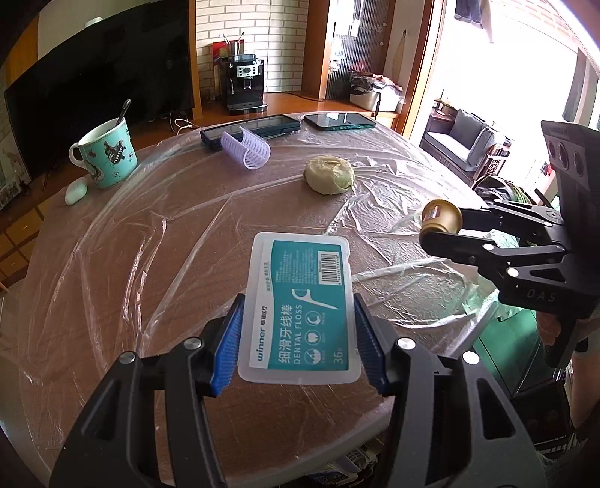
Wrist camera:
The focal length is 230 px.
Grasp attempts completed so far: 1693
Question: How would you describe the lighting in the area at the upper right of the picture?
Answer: It is very bright and overexposed, with daylight washing out much of the detail.

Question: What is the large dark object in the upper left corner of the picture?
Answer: A television screen

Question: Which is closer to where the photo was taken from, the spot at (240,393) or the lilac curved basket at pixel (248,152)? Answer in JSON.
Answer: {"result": "spot at (240,393)"}

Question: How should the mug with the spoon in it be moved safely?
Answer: It should be grasped firmly and kept upright so that the spoon and any contents do not spill.

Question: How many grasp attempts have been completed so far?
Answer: 1693 grasp attempts

